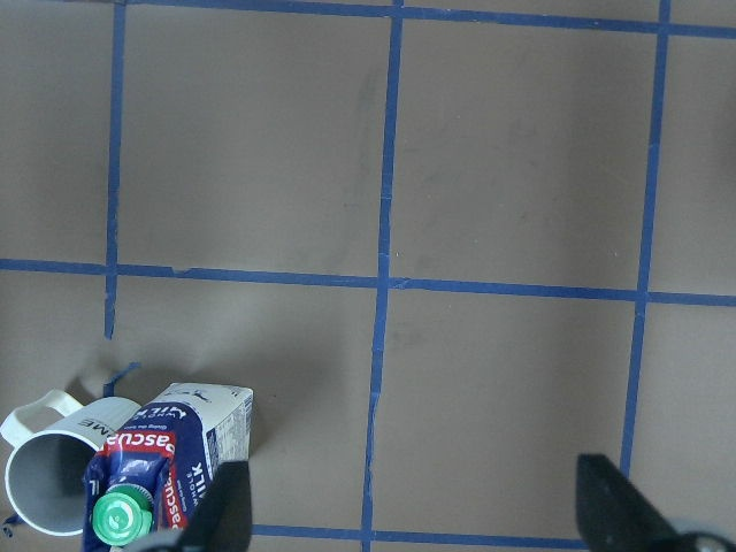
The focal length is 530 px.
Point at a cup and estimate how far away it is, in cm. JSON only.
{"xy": [50, 459], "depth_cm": 44.1}
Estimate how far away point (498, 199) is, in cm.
47.6
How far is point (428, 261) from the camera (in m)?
0.479
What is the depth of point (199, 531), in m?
0.110
